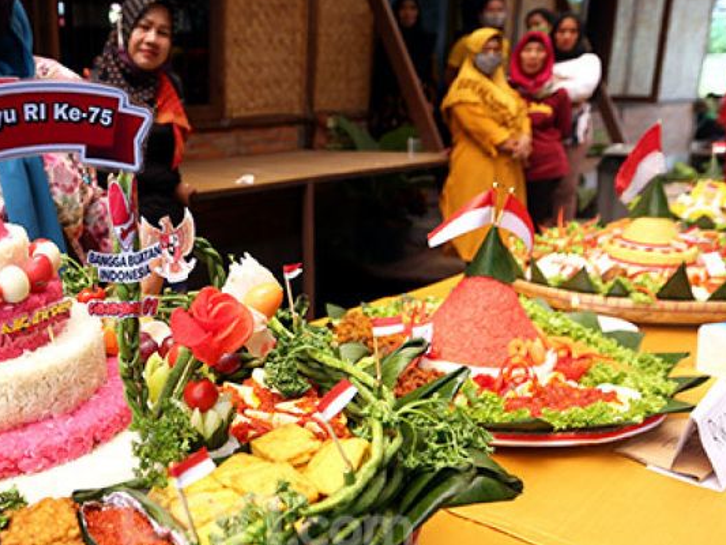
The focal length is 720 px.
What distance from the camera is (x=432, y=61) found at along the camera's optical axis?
6.82 metres

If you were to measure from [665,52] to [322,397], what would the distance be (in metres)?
12.3

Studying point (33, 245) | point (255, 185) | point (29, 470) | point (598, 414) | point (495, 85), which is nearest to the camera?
point (29, 470)

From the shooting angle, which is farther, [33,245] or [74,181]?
[74,181]

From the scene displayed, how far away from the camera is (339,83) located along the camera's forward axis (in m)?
6.05

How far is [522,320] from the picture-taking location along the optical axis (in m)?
1.56

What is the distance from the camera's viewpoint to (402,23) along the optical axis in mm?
6062

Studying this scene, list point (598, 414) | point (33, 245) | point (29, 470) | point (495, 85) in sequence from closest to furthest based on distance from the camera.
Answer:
point (29, 470)
point (33, 245)
point (598, 414)
point (495, 85)

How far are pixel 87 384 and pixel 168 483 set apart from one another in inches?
11.1

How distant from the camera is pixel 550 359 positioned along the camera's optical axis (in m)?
1.50

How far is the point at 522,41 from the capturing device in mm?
4914

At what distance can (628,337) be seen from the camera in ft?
5.87

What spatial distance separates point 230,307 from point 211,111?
4263mm

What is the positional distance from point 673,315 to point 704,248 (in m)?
0.52

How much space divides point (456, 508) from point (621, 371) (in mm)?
531

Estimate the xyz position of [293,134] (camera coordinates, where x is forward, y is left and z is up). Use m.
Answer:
(5.75, 0.57, 1.11)

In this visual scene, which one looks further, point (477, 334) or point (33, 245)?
point (477, 334)

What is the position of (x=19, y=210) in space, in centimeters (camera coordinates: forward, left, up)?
(137, 70, 13)

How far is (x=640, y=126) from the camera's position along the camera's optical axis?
1166 cm

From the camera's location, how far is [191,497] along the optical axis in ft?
2.38

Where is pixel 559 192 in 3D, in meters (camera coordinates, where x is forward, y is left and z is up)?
(5.39, -1.32, 0.57)

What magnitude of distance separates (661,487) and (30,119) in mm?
1139

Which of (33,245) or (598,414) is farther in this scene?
(598,414)
